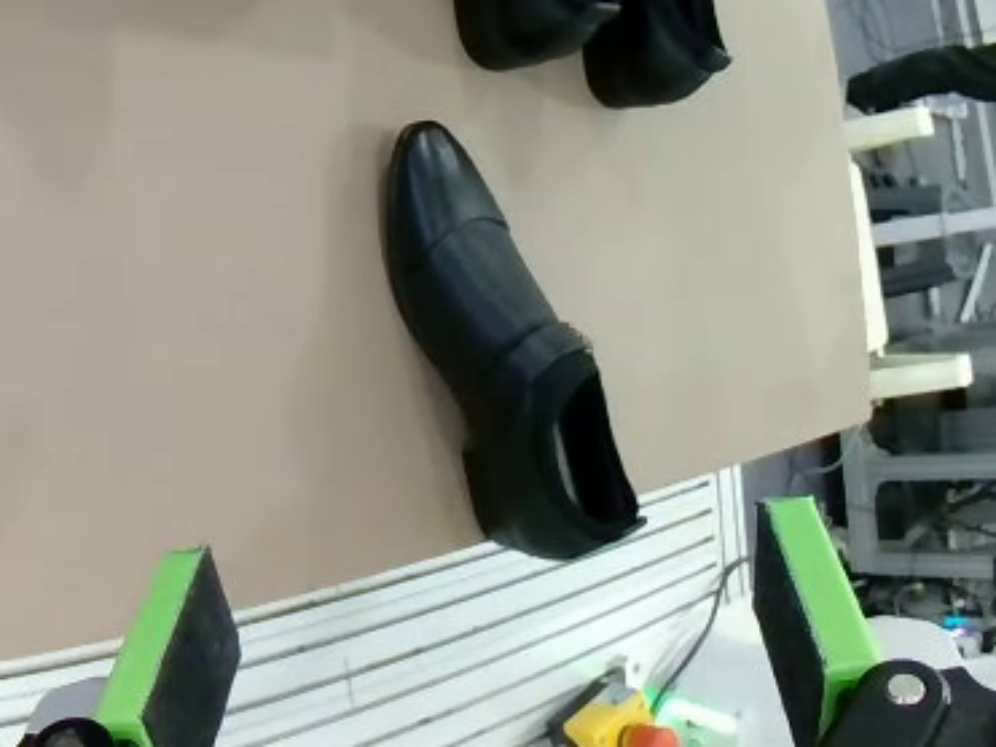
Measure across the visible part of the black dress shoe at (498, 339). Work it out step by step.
True size ~ 26.4 cm
Endpoints: (417, 123), (579, 551)
Size in the image = sqrt((579 - 417)**2 + (551 - 123)**2) = 458 px
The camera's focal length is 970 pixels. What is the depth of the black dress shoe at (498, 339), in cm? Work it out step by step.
Distance = focal length * true size / size in the image = 970 * 26.4 / 458 = 55.9 cm
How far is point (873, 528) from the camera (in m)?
2.630
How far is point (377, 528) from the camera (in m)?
0.547
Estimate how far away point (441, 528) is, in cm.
57.9
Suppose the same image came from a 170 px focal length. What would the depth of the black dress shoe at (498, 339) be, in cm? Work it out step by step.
Distance = focal length * true size / size in the image = 170 * 26.4 / 458 = 9.8 cm
